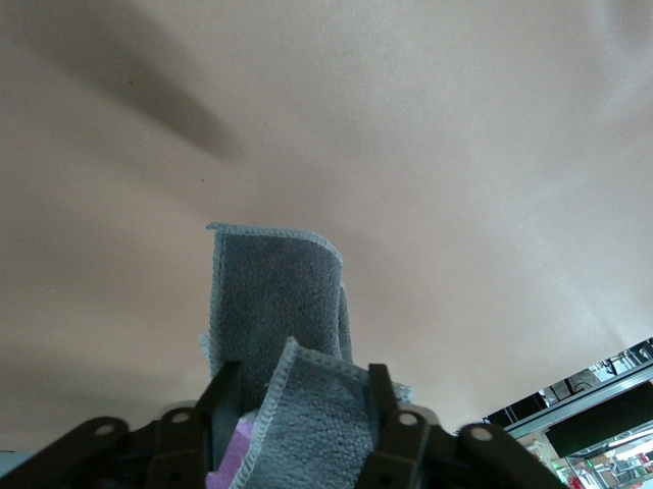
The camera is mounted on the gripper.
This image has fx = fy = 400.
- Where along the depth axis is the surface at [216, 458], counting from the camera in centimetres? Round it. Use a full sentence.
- The surface at [216, 458] has a depth from the camera of 13 cm.
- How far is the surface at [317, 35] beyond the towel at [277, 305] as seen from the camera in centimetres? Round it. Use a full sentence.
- Taking the towel at [277, 305] as the reference, the surface at [317, 35] is farther away by 13 cm.
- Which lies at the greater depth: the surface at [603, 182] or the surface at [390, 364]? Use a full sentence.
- Of the pair the surface at [603, 182] and the surface at [390, 364], the one farther out is the surface at [390, 364].
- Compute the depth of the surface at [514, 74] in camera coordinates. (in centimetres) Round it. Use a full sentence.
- The surface at [514, 74] appears at a camera distance of 40 cm.
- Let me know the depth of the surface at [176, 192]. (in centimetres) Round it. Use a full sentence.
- From where the picture was taken, the surface at [176, 192] is about 40 cm away.
